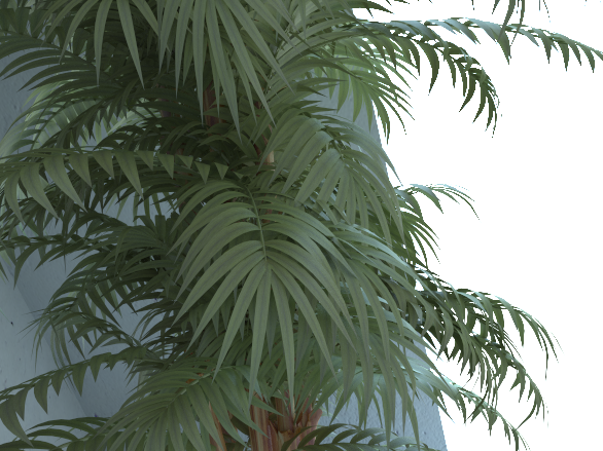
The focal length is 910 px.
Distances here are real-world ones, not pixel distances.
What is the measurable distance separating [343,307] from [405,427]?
6.89ft

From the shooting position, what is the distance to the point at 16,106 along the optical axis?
2250mm

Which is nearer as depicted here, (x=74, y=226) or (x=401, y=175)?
(x=74, y=226)

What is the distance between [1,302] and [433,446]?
4.46 feet

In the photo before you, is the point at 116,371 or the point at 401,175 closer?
the point at 401,175

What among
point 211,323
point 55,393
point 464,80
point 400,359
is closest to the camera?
point 400,359

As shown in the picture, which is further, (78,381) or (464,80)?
(464,80)

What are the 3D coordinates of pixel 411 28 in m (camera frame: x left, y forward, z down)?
(-0.15, 1.27, -0.27)

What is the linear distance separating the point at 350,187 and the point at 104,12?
294mm

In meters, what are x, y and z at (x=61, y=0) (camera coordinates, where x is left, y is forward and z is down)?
(0.23, 0.88, -0.22)

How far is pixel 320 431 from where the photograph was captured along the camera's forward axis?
1.16 metres

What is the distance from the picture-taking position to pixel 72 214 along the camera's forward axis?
1.31 meters

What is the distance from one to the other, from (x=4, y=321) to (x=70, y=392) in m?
0.42

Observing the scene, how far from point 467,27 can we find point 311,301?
0.57 meters

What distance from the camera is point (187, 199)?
117cm

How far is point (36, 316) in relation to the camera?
2.68 metres

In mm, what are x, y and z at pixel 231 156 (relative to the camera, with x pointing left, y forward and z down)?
(90, 1163, -88)

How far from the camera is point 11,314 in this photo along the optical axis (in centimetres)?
256

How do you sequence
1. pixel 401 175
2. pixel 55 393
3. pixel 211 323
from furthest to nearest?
pixel 55 393 > pixel 401 175 > pixel 211 323

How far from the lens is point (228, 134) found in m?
1.07

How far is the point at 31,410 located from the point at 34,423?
0.04m

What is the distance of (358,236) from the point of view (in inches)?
34.0

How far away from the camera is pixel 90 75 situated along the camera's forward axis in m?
1.21
